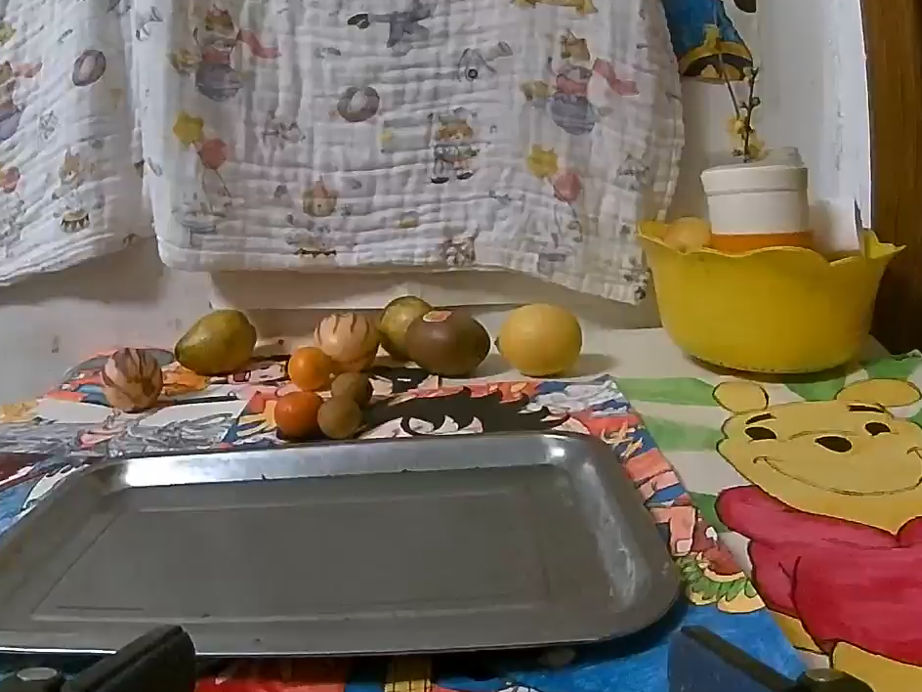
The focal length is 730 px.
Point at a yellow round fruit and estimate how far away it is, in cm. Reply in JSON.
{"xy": [539, 335], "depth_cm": 52.7}
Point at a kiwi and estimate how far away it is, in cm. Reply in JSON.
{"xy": [447, 344], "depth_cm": 54.6}
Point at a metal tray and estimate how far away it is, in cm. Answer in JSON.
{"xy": [436, 542], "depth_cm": 32.5}
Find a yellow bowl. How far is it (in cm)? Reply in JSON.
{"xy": [783, 309], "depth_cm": 44.8}
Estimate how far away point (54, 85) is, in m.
0.572
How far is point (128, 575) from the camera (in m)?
0.313
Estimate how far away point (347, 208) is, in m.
0.607
